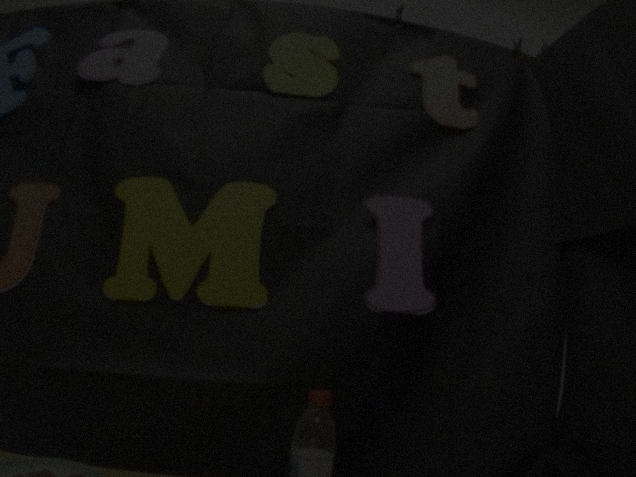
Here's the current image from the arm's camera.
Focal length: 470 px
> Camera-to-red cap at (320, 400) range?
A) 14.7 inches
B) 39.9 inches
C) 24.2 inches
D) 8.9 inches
C)
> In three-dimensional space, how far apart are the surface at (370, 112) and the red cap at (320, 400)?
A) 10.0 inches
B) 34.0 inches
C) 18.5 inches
B)
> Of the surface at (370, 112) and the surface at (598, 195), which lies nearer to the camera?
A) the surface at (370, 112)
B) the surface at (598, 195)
B)
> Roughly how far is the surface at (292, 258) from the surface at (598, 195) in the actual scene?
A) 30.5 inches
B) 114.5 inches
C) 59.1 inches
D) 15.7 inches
A)
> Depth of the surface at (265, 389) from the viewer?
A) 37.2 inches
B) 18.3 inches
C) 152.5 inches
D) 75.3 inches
A)
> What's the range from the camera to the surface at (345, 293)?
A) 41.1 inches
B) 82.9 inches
A)
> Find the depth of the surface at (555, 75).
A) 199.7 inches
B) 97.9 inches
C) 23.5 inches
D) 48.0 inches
D)
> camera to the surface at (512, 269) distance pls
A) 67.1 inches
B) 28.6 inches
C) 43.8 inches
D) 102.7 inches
C)
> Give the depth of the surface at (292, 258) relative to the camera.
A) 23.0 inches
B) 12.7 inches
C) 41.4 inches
C)
